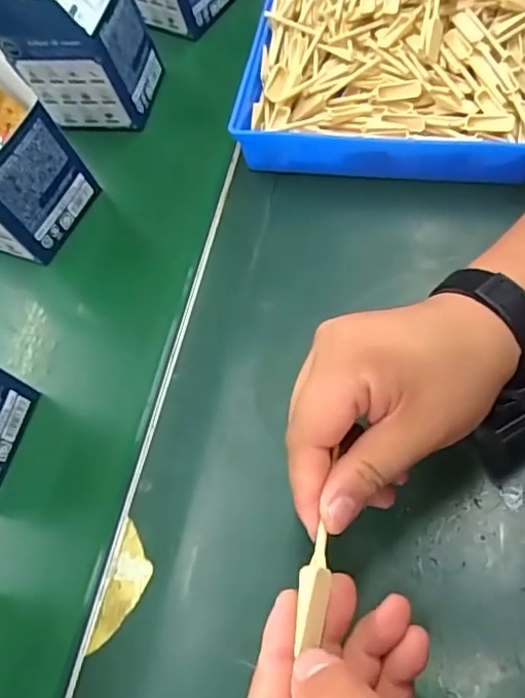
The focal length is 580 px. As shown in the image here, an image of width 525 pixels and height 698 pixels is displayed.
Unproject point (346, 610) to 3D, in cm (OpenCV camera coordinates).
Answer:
(3.6, 10.8, 24.1)

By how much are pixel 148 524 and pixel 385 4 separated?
1.397 feet

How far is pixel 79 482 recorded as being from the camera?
0.433m

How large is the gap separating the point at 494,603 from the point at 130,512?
216mm

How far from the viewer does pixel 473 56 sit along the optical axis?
41.7 centimetres

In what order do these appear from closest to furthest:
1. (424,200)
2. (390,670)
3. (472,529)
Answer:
1. (390,670)
2. (472,529)
3. (424,200)

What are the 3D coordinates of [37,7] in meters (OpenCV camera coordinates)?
(-0.150, -0.236, 0.427)

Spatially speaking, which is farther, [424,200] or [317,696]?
[424,200]

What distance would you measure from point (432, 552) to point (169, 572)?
15.0 centimetres

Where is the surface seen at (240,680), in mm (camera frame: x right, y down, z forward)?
(-8, 174, 317)

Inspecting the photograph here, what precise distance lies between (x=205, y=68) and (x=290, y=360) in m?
0.343

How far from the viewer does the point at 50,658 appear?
381mm

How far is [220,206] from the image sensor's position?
466 mm

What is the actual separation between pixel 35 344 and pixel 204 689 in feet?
0.841

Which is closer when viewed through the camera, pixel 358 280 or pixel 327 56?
pixel 358 280

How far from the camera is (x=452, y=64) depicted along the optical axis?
0.420 m

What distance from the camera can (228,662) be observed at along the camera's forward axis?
322 millimetres

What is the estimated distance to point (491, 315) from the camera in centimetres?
26.9

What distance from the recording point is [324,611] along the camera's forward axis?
0.230m

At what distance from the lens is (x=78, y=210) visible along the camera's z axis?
0.485m

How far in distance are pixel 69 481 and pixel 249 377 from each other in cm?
14.6

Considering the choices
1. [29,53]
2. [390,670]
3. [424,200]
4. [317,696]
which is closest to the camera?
[317,696]

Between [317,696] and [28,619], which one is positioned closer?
[317,696]
